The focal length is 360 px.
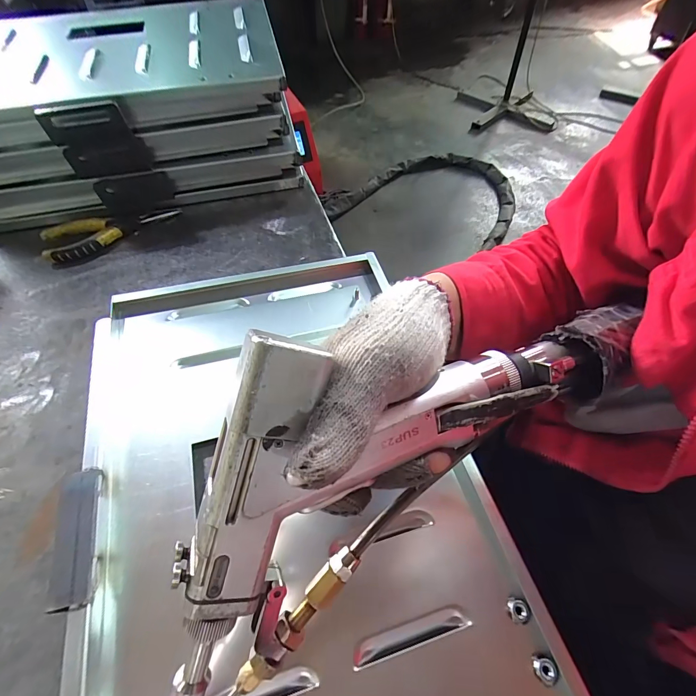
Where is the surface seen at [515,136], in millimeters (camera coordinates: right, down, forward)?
(977, -1235, 2089)

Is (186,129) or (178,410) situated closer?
(178,410)

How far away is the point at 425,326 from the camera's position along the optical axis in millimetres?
188

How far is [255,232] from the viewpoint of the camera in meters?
0.445

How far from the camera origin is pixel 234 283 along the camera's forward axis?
36.5cm

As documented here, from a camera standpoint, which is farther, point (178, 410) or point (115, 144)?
point (115, 144)

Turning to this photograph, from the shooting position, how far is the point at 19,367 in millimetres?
344

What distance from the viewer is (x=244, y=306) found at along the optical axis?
1.200ft

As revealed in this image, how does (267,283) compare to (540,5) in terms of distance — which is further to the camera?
(540,5)

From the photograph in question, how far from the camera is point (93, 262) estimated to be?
423 millimetres

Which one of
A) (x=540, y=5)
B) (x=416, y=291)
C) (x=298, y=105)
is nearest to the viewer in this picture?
(x=416, y=291)

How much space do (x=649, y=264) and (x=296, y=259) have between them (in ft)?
1.049

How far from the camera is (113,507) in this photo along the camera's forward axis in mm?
256

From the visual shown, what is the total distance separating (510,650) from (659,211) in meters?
0.280

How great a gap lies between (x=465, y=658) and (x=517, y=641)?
3.5 centimetres

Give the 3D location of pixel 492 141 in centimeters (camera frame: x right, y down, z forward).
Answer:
(85.3, -121.7, 210.5)

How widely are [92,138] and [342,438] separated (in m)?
0.455

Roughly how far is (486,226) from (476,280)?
1.606 m

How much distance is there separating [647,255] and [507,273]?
0.083 m

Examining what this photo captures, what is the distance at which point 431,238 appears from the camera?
5.474 feet

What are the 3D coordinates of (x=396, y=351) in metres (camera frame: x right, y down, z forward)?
(0.023, 0.002, 0.171)

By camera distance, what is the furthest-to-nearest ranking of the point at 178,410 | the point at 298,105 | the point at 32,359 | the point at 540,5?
the point at 540,5
the point at 298,105
the point at 32,359
the point at 178,410

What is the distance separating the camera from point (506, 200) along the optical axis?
1.756m
